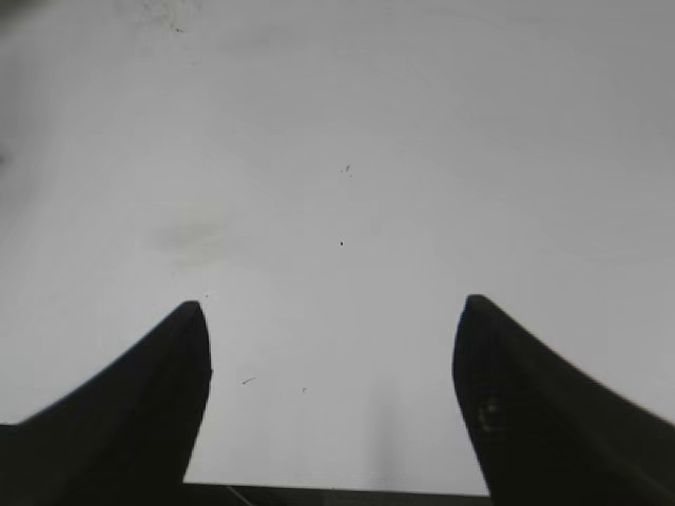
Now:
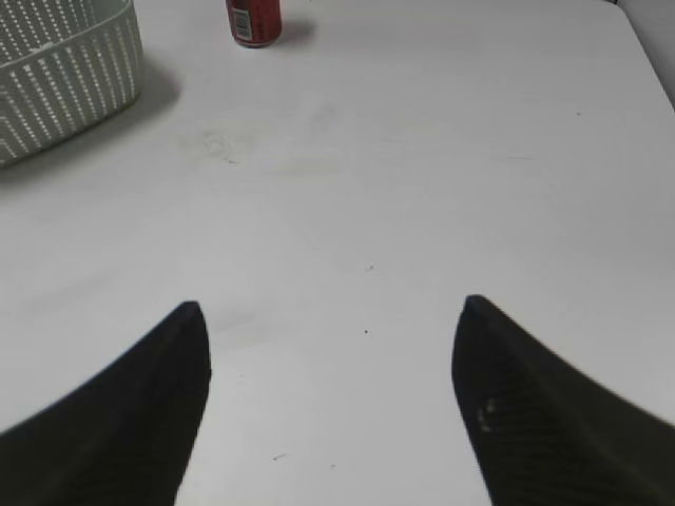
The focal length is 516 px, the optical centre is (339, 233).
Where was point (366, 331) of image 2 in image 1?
[341, 245]
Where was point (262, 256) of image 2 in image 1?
[223, 160]
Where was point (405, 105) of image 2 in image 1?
out of view
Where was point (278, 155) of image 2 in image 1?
[237, 29]
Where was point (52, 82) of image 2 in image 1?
out of view
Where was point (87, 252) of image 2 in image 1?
[21, 157]
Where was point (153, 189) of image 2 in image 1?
[90, 76]
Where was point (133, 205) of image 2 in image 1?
[68, 97]
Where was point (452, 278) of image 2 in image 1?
[438, 183]
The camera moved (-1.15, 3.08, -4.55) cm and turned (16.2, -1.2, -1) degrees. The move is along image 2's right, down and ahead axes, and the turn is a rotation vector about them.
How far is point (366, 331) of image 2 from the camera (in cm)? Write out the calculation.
Match in image 1: (341, 245)
Lens distortion: small
Without the rotation = (341, 245) rotated by (-16.2, 1.2, 1) degrees = (351, 396)
Parallax in y = 396 - 331 = 65 px
Pixels from centre = 396 - 233 = 163 px
Depth = (focal length * move down - pixels from centre * move ahead) / parallax = (516 * 3.08 - 163 * (-4.55)) / 65 = (1589.28 - (-741.65)) / 65 = 2330.93 / 65 = 35.9 cm
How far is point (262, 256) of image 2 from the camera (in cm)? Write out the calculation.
Match in image 1: (223, 160)
Lens distortion: small
Without the rotation = (223, 160) rotated by (-16.2, 1.2, 1) degrees = (234, 305)
Parallax in y = 305 - 256 = 49 px
Pixels from centre = 305 - 233 = 72 px
Depth = (focal length * move down - pixels from centre * move ahead) / parallax = (516 * 3.08 - 72 * (-4.55)) / 49 = (1589.28 - (-327.6)) / 49 = 1916.88 / 49 = 39.1 cm
